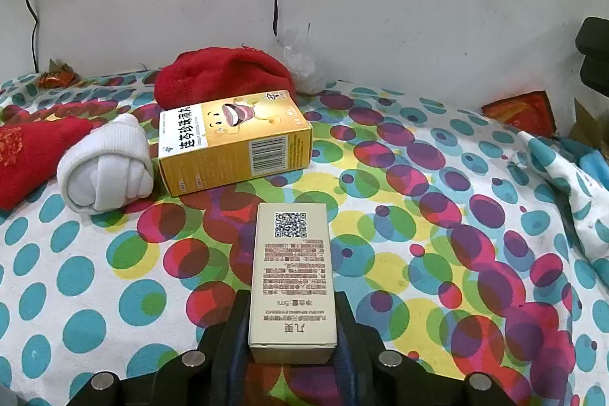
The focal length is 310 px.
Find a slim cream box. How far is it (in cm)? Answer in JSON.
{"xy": [291, 269], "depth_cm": 10.8}
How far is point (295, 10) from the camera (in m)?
0.22
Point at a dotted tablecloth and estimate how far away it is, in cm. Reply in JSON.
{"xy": [465, 259], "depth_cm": 14.2}
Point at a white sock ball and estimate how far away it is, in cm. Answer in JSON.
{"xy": [108, 170], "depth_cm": 13.2}
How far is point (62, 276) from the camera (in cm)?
13.0
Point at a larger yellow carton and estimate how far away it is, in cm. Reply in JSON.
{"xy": [237, 145], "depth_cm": 15.4}
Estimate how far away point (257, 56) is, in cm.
17.9
